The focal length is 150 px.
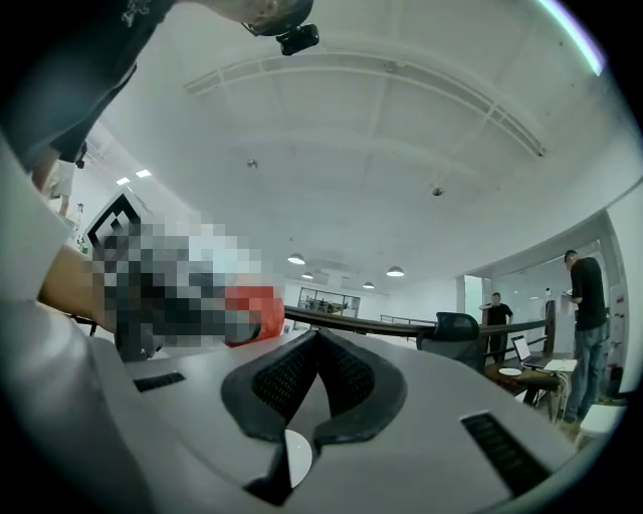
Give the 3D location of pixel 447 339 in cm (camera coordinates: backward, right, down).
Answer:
(-64.5, 72.6, 48.9)

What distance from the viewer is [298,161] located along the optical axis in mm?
2648

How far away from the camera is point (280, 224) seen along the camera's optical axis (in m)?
4.673

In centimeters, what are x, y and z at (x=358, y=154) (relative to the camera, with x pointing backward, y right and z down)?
(-232.3, 66.1, -174.6)

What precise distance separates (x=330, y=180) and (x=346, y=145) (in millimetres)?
842

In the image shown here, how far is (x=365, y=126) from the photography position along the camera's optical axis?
1857mm

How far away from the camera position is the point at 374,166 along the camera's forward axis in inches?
97.26

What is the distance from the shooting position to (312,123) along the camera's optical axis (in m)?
1.954

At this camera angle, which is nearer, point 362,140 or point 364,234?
point 362,140

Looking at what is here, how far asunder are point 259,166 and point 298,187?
3.170 ft

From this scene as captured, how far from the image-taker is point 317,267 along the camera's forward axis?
21.475 feet

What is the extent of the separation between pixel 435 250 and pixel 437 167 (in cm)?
248.7

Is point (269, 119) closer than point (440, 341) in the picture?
No

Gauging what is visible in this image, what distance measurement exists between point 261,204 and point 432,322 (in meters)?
5.858

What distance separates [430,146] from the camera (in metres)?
1.792

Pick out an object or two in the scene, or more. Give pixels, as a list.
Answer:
- plate (296,457)

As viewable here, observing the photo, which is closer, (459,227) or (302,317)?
(302,317)

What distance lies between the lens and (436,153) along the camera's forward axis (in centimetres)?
185.5
